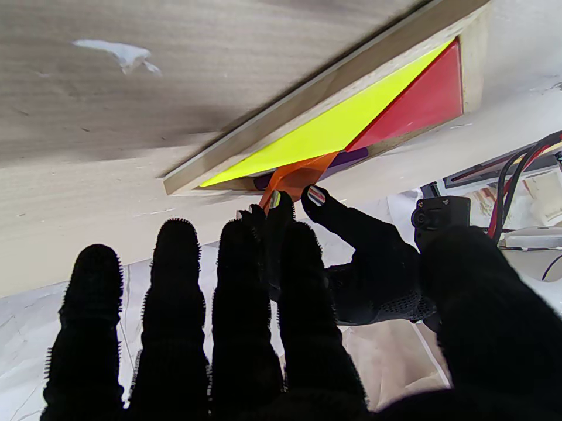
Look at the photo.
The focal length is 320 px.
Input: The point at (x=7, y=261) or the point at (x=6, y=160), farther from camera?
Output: The point at (x=7, y=261).
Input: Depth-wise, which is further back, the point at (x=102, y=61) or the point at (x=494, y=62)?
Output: The point at (x=494, y=62).
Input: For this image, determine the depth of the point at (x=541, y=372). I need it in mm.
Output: 59 millimeters.
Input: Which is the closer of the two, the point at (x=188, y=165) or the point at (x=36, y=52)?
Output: The point at (x=36, y=52).
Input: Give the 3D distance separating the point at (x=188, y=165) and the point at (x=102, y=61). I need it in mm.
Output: 94 millimeters.
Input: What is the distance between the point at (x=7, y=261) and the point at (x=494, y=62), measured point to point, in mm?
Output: 370 millimeters.
